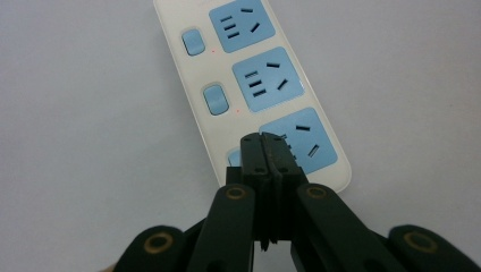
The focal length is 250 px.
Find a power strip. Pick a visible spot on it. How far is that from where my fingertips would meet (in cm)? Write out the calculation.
Where the fingertips would meet: at (262, 150), depth ≈ 11.2 cm
Power strip: at (251, 95), depth ≈ 14.4 cm
Forward = object depth − fingertip depth = 14.4 − 11.2 = 3.2 cm
Right of the fingertips ≈ -0.4 cm
Down from the fingertips ≈ -3.0 cm
Distance = √(forward² + right² + down²) = √(3.2² + (-0.4)² + (-3.0)²) = 4.4 cm
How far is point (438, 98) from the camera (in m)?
0.167
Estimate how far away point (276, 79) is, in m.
0.145
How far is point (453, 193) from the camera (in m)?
0.153
